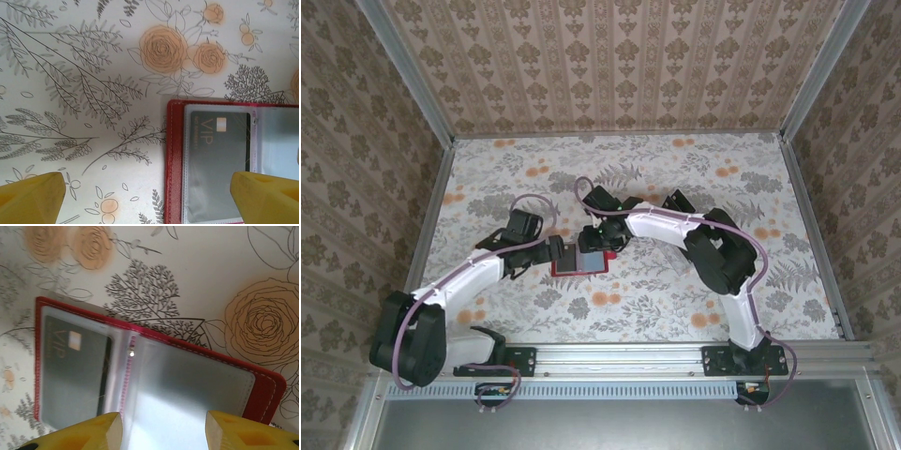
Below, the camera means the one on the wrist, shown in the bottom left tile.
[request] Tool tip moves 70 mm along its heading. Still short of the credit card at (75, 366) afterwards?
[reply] No
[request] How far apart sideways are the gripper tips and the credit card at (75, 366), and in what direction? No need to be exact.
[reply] 6 cm left
